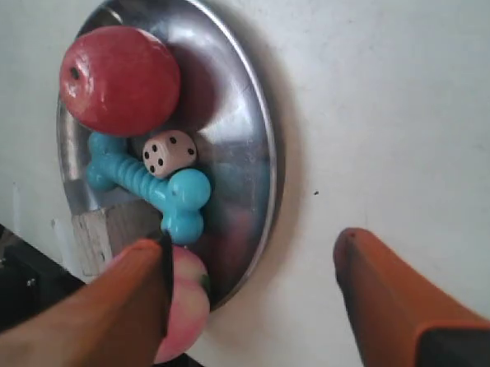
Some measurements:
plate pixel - (240, 137)
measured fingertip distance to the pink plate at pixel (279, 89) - No pink plate in view.
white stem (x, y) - White stem not visible.
